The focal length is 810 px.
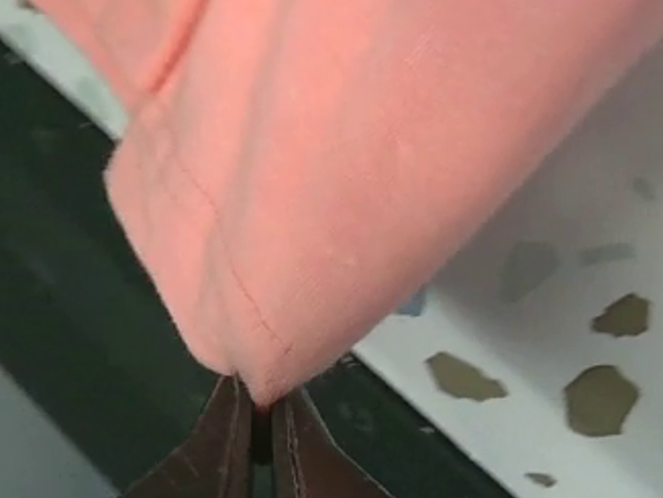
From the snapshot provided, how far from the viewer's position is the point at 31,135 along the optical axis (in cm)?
23.4

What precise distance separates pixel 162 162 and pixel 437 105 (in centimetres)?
6.4

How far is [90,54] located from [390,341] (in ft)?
0.33

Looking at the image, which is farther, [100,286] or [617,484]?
[100,286]

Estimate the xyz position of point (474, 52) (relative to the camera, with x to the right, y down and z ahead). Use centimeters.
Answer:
(2.3, -3.1, 13.2)

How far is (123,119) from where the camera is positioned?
0.21m

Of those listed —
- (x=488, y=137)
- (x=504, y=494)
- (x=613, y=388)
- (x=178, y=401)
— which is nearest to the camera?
(x=488, y=137)

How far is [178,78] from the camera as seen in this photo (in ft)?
0.58

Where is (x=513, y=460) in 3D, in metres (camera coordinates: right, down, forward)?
(0.042, 0.050, 0.189)

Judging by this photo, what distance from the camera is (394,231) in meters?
0.14

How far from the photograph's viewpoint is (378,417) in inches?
7.99

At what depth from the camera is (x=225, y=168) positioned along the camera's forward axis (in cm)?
15.8

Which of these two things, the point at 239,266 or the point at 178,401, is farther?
the point at 178,401

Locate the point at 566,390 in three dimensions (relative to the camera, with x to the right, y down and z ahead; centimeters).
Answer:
(5.1, 3.1, 17.7)

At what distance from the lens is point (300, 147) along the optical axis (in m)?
0.14

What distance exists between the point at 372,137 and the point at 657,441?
0.298ft

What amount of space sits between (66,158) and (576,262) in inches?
5.68

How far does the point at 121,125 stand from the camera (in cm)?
21.7

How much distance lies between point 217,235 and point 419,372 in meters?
0.07

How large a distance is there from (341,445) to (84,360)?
94 mm

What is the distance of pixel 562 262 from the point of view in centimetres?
16.8

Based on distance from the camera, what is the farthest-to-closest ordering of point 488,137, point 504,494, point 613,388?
point 504,494
point 613,388
point 488,137
